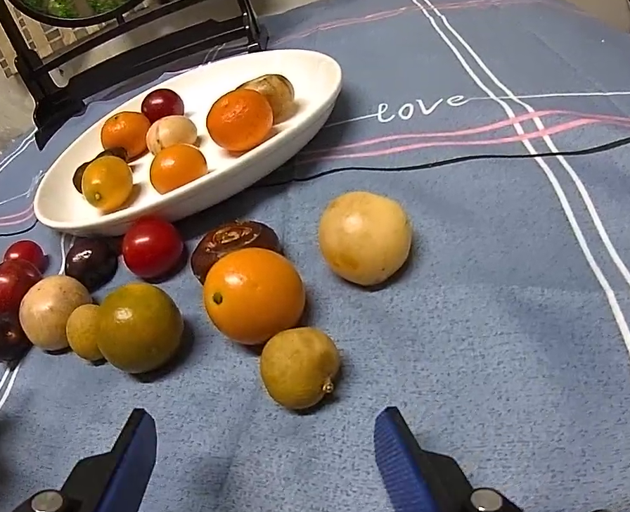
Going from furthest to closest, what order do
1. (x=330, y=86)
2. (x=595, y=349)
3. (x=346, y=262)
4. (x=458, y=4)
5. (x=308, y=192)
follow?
(x=458, y=4)
(x=330, y=86)
(x=308, y=192)
(x=346, y=262)
(x=595, y=349)

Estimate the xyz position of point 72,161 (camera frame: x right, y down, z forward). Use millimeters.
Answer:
(-216, -92, 344)

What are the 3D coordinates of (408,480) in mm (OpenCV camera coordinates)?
(22, 49, 86)

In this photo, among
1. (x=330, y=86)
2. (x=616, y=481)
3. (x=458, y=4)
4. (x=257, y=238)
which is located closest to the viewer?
(x=616, y=481)

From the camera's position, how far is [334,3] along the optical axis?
602mm

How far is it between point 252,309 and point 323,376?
0.04 meters

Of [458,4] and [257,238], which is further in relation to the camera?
[458,4]

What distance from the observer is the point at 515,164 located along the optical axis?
8.36 inches

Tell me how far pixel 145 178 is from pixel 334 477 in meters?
0.26

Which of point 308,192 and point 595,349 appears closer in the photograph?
point 595,349

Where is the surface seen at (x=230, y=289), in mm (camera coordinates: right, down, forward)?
(-30, 12, 152)

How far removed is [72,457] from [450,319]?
16.3cm

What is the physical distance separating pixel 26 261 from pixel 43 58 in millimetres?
1189

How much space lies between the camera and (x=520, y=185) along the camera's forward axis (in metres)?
0.20

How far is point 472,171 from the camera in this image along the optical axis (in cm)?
21.7

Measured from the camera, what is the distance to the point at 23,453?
0.500 ft

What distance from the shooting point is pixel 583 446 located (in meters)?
0.11

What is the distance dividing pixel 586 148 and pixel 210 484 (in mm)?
247

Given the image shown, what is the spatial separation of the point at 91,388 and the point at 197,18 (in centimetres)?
119.4

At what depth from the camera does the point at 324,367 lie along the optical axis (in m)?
0.14

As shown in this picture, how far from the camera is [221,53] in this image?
1.900 ft

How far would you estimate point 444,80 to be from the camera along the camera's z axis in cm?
30.2

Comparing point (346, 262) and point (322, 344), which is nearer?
point (322, 344)
